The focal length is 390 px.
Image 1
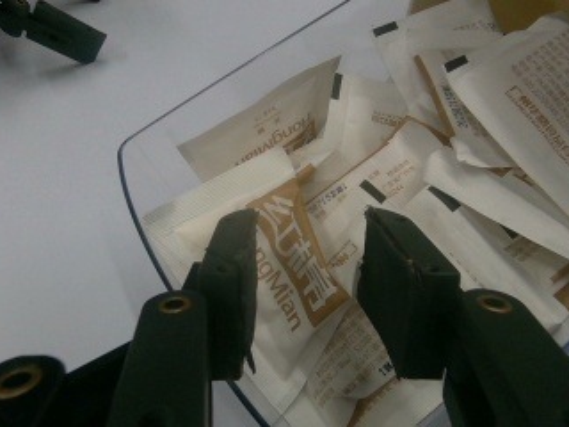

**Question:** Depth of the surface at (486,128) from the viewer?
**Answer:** 10.8 cm

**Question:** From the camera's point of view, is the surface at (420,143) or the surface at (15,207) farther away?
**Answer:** the surface at (15,207)

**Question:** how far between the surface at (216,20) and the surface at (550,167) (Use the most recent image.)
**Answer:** 24.5 cm

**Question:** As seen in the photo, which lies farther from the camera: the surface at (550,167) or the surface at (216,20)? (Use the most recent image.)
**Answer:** the surface at (216,20)

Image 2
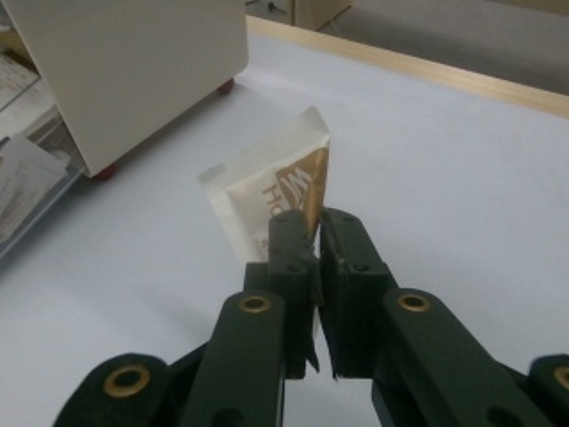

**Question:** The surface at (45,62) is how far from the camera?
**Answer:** 17.6 cm

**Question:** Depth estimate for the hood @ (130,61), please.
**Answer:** 21.4 cm

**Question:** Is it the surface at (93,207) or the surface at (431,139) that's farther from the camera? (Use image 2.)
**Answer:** the surface at (431,139)

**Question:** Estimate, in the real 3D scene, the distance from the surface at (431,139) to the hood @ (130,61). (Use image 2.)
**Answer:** 20.3 cm

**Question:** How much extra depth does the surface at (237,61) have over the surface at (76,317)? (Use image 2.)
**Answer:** 10.6 cm

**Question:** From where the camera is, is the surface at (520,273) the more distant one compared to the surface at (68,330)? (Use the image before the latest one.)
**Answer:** no

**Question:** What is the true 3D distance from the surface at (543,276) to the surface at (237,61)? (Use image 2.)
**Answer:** 24.4 cm

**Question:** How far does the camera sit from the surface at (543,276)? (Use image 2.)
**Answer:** 20.5 cm

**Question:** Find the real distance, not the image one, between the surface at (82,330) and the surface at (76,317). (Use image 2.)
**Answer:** 0.8 cm

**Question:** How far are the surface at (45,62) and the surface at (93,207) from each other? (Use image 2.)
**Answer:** 8.8 cm

